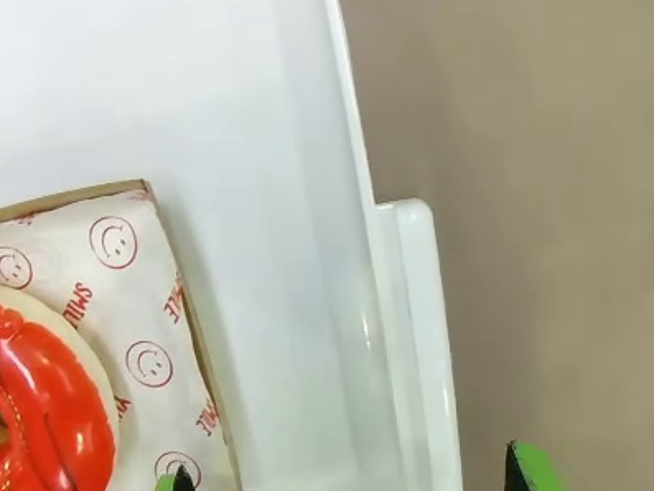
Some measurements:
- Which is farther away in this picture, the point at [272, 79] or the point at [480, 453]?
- It would be the point at [480, 453].
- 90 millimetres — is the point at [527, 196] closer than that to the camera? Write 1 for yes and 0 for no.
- 0
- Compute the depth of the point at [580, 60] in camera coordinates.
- 181 millimetres.
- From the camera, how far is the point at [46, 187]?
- Estimated at 185 millimetres.
